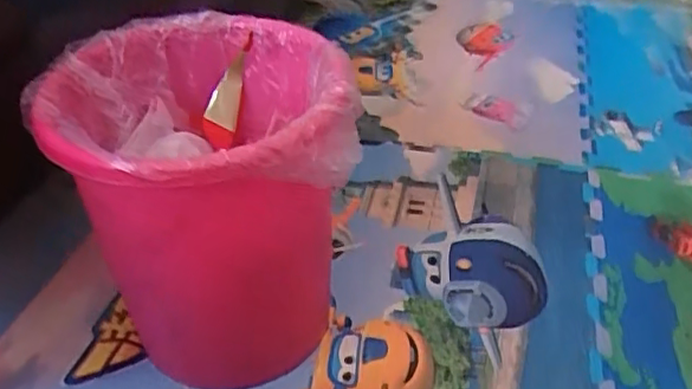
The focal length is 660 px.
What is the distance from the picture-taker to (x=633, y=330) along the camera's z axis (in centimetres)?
66.3

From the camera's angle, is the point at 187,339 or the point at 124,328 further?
the point at 124,328

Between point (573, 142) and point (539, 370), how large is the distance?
1.655ft

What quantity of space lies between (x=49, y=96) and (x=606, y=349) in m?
0.56

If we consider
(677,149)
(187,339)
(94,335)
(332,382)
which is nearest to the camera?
(187,339)

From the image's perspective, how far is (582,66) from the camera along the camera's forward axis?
108.9 cm

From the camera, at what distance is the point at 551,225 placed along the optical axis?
77.6cm

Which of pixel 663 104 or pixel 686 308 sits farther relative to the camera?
pixel 663 104

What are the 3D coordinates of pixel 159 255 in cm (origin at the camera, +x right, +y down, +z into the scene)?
(-13.9, 4.6, 48.6)

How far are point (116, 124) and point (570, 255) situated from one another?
1.631 ft

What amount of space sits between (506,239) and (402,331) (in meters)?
0.19

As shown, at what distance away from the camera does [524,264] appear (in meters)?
0.73

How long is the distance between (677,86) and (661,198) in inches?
11.36

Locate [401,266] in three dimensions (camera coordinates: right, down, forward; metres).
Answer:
(0.062, 0.081, 0.739)

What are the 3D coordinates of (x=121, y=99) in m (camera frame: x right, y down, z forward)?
(-0.214, -0.090, 0.620)

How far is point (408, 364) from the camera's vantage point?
2.079ft

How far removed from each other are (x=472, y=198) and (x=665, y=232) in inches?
8.65

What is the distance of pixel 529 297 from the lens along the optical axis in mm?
704

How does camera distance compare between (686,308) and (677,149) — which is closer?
(686,308)

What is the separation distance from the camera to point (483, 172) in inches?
33.57

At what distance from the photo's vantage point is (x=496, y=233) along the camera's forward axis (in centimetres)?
78.1

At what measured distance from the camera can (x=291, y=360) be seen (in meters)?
0.63

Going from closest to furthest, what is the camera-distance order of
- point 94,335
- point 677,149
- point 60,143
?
point 60,143 → point 94,335 → point 677,149
